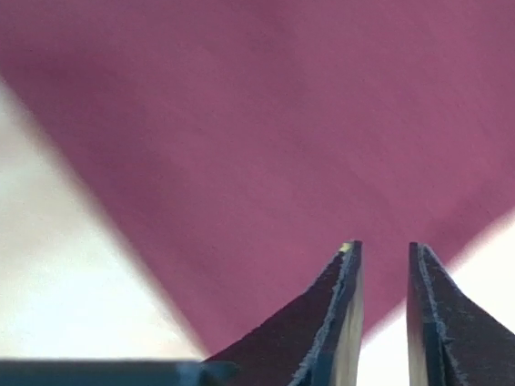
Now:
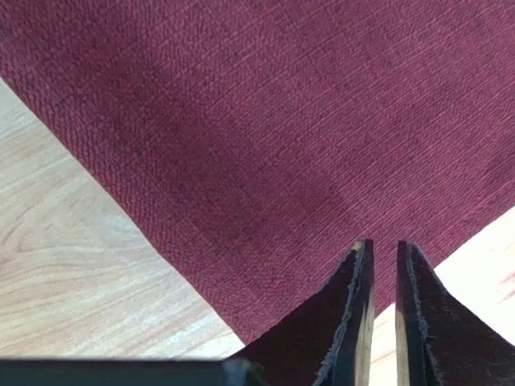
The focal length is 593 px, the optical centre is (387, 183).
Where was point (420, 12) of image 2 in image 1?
[340, 194]
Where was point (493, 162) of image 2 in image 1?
[389, 279]
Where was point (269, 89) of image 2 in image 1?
[253, 244]
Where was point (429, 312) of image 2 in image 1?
on the gripper
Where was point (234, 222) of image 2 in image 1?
[229, 327]
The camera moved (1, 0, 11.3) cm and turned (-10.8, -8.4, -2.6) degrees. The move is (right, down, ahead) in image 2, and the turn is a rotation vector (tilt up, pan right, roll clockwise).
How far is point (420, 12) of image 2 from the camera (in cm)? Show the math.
In image 1: (340, 194)
Lens distortion: small
With the camera's turn undone = (340, 194) rotated by (10.8, 8.4, 2.6) degrees = (429, 81)
Shift in y = 81 - 12 = 69 px
Pixels from centre = 81 - 183 = -102 px
Depth = (focal length * move down - pixels from centre * move ahead) / shift = (593 * 0 - (-102) * 11.3) / 69 = (0 - (-1152.6)) / 69 = 1152.6 / 69 = 16.7 cm
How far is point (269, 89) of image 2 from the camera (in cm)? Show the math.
In image 1: (253, 244)
Lens distortion: small
With the camera's turn undone = (253, 244) rotated by (10.8, 8.4, 2.6) degrees = (342, 128)
Shift in x = 342 - 269 = 73 px
Pixels from centre = 342 - 387 = -45 px
Depth = (focal length * move right - pixels from centre * move ahead) / shift = (593 * 1 - (-45) * 11.3) / 73 = (593 - (-508.5)) / 73 = 1101.5 / 73 = 15.1 cm
